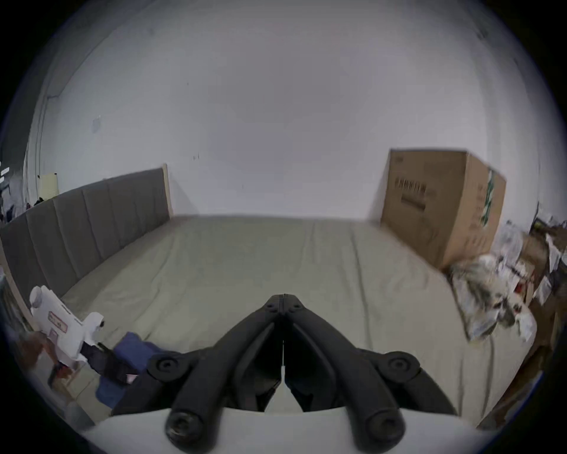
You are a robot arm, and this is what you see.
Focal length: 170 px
Operator: Estimate the distance between the camera and the spot at pixel x=280, y=142. A rough figure will do. Reply in plain English.
Robot: The spot at pixel x=280, y=142 sits about 36 in away.
Operator: Checking: how far is the spot at pixel x=293, y=237 from my camera right now? A rough figure will do. Reply in plain English.
Robot: 30 in, roughly.
Operator: between the spot at pixel x=154, y=213 and the spot at pixel x=379, y=305 which is further from camera
Reply in plain English.
Robot: The spot at pixel x=154, y=213 is the farther one.
Operator: Where along the depth axis is the spot at pixel x=357, y=229, counting from the camera? A rough figure will do. Reply in plain English.
Robot: The depth is 35 in.
Operator: Let me know the depth of the spot at pixel x=245, y=229. A rough figure will do. Reply in plain English.
Robot: It's about 33 in away.
